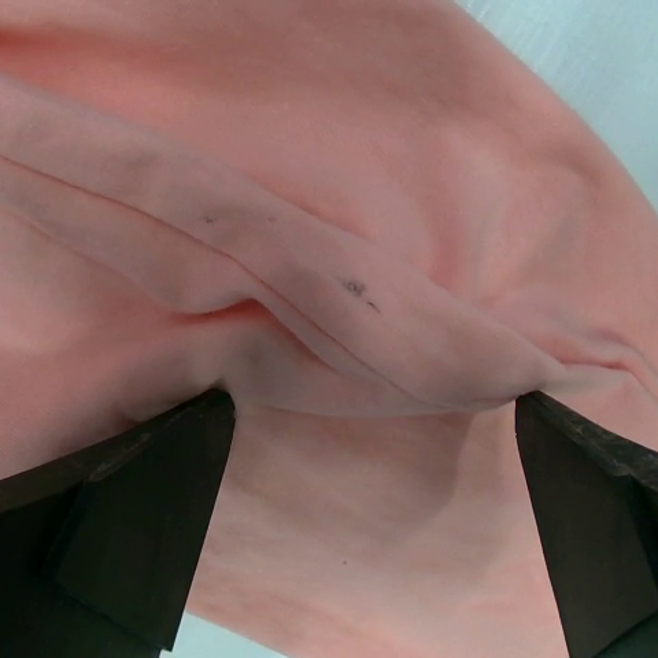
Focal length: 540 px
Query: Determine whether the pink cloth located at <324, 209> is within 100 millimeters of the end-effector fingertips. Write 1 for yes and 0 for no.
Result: 1
